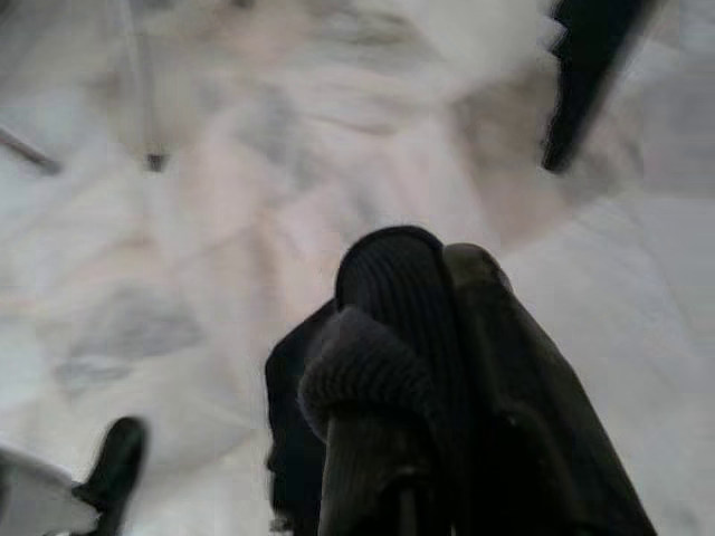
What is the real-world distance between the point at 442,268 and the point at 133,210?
2.862 ft

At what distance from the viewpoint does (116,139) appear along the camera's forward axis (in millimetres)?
875

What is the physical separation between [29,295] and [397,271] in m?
0.928

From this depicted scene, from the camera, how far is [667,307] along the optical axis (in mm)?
680

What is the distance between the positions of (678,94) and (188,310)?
3.186 feet

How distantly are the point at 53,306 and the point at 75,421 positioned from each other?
21.3cm

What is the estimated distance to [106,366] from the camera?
0.709 metres

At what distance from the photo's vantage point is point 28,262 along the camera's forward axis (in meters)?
0.813

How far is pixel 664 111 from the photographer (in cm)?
84.1

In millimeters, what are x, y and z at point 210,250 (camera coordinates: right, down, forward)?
(-263, -17, 779)

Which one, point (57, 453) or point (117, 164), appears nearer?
point (57, 453)

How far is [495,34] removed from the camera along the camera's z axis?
89.1cm

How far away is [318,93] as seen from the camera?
0.869 meters

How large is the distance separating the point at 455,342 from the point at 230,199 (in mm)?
797

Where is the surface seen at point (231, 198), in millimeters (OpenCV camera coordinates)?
(-236, -113, 814)

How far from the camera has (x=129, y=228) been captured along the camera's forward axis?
2.682 feet

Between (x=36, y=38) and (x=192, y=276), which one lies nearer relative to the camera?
(x=192, y=276)

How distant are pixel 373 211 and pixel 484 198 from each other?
196mm

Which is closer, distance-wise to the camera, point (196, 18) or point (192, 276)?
point (192, 276)

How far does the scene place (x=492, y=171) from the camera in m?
0.809

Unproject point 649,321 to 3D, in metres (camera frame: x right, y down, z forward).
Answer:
(0.430, 0.091, 0.674)
